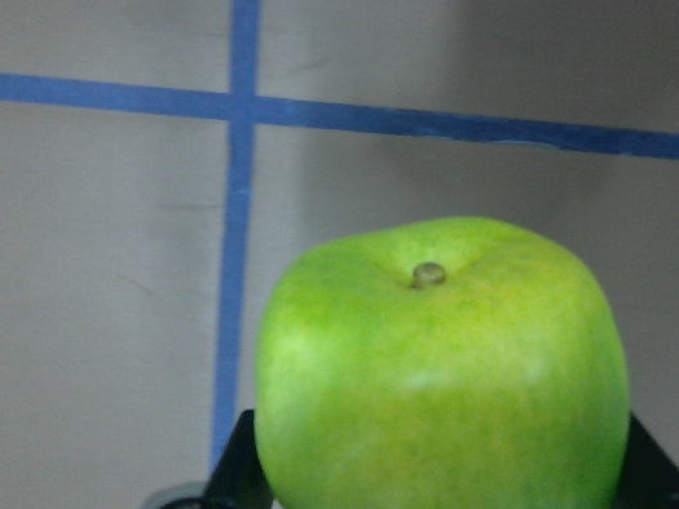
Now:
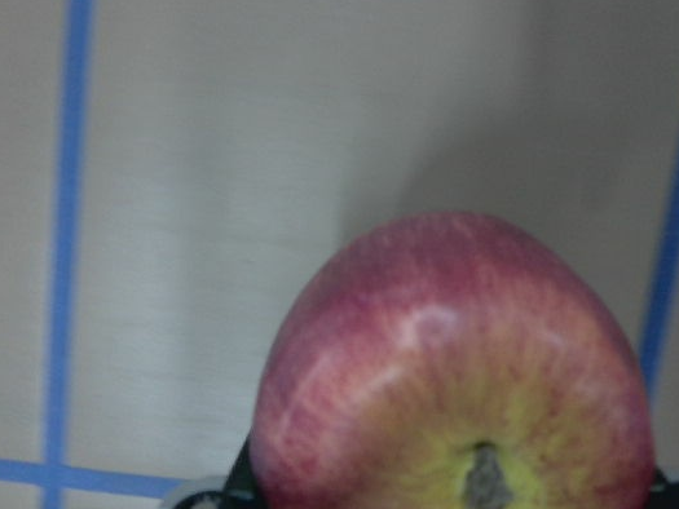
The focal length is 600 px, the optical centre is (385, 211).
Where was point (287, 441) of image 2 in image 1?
moved
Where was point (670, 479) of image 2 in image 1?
on the gripper
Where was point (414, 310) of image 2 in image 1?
moved
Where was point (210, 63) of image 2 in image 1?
out of view
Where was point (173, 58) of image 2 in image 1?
out of view
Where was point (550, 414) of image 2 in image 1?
moved
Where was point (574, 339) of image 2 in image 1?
moved
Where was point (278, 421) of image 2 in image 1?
moved
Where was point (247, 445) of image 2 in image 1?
on the gripper
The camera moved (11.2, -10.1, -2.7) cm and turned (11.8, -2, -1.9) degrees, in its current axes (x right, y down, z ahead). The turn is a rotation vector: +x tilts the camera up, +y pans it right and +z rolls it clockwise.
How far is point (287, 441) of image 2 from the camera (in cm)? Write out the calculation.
In image 1: it moved, so can't triangulate
Depth ≈ 11.2 cm
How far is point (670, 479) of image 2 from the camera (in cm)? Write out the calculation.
In image 1: it moves with the camera, so can't triangulate
Depth ≈ 11.2 cm
